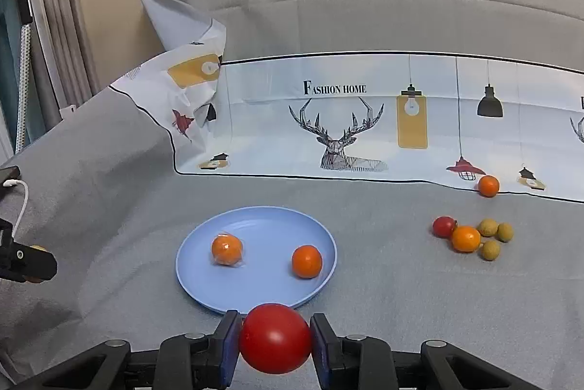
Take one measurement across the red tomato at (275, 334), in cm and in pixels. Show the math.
Actual span ≈ 2.6 cm
Endpoints: (275, 304), (275, 374)
Span in pixels = 374 - 304 = 70 px
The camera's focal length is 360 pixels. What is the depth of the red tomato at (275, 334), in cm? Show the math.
Depth = focal length × actual span / span in pixels = 360 × 2.6 / 70 = 13.4 cm
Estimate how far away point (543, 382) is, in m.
0.266
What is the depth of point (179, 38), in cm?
66.9
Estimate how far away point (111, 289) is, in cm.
42.5
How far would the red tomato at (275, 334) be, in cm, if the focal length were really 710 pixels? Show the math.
Depth = focal length × actual span / span in pixels = 710 × 2.6 / 70 = 26.4 cm
